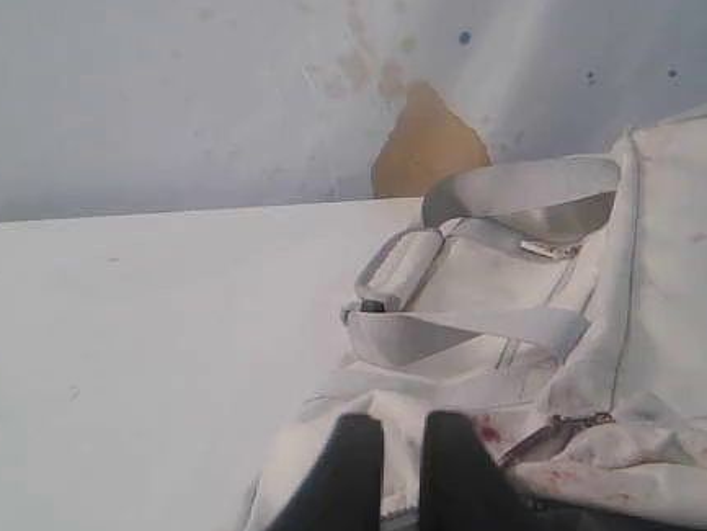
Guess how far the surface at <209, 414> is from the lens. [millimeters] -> Roughly 483 mm.
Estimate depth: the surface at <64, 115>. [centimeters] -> Roughly 78 cm.
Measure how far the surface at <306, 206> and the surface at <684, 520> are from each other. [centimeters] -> Roughly 55 cm.
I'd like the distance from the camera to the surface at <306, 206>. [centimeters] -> Roughly 77 cm.
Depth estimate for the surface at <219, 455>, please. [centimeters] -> Roughly 45 cm.
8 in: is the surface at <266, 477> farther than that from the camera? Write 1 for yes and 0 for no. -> 1
